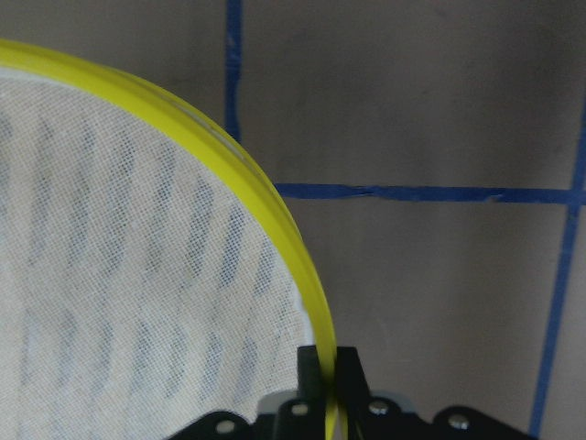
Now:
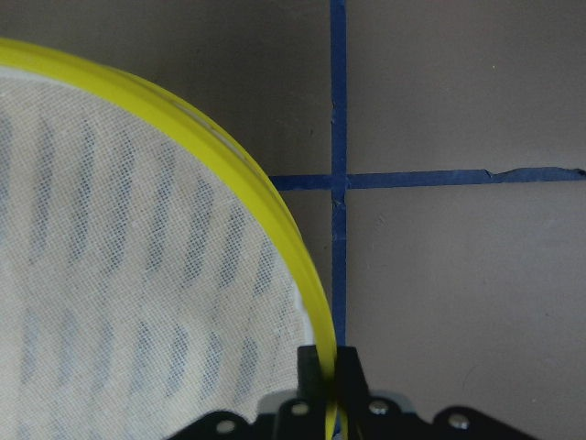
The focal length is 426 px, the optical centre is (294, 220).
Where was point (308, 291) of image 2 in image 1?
moved
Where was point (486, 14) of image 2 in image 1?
out of view
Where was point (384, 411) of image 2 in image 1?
on the gripper
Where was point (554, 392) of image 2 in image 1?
out of view
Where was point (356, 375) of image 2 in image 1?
on the gripper
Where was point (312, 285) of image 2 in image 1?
moved
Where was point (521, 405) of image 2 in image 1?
out of view
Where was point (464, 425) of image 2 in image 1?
on the gripper
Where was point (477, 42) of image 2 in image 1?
out of view
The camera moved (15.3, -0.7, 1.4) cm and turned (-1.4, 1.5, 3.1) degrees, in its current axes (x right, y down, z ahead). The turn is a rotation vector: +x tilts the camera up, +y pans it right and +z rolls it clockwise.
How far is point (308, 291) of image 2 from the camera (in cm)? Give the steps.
Match in image 1: it moved, so can't triangulate
Estimated depth ≈ 14.1 cm
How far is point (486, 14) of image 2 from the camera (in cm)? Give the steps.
Match in image 1: out of view, so can't triangulate
Estimated depth ≈ 26.3 cm
